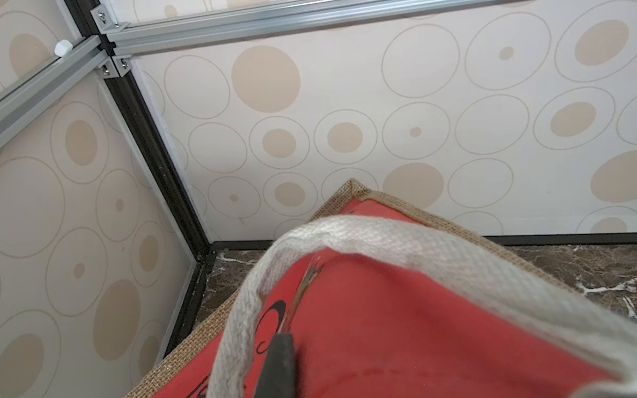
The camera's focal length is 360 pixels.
* **pixel (127,85) depth from viewpoint:** 51 cm
* **pixel (12,297) depth from viewpoint:** 37 cm
* **pixel (584,153) depth from viewpoint:** 59 cm
* **pixel (418,177) depth from viewpoint:** 64 cm
